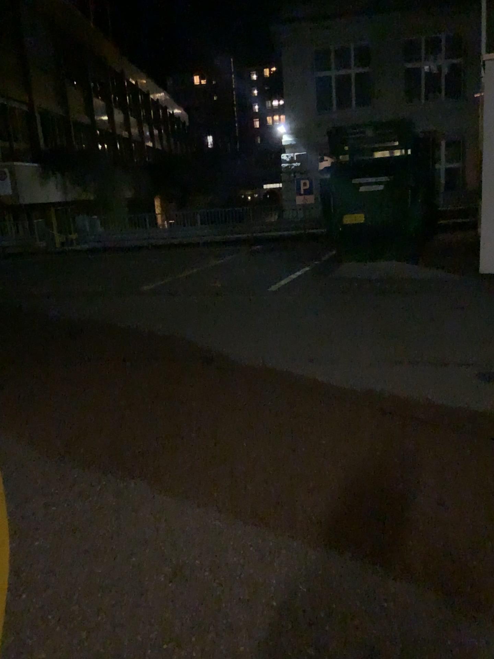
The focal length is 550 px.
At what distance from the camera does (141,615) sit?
2037 mm

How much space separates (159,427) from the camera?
149 inches

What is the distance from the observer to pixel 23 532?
2.61 meters

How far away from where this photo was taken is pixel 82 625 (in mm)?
2004

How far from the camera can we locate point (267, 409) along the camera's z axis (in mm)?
4035

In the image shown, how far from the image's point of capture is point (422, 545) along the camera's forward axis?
2342 mm

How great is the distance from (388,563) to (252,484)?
36.0 inches

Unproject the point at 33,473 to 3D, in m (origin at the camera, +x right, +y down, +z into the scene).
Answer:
(-1.24, 0.89, 3.21)

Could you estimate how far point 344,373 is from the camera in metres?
4.77

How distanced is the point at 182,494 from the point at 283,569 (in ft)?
2.66

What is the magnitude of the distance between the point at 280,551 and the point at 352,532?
0.34 meters

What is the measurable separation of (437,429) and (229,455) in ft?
4.43

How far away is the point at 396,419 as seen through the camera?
3.74 meters

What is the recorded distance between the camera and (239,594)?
2119 millimetres

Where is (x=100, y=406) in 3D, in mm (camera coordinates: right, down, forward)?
(-1128, 654, 4254)

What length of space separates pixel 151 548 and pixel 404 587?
3.55ft

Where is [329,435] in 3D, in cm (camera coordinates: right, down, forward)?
(54, 73, 355)
